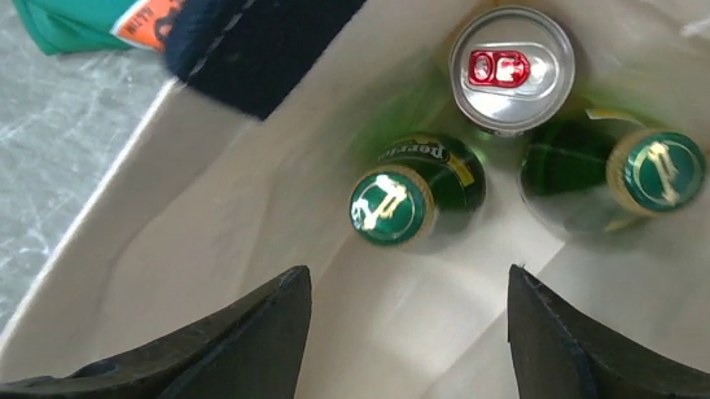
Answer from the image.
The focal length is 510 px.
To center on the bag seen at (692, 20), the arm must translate right.
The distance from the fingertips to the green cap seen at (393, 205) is 2.7 cm.
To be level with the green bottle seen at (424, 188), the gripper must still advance 3.5 cm.
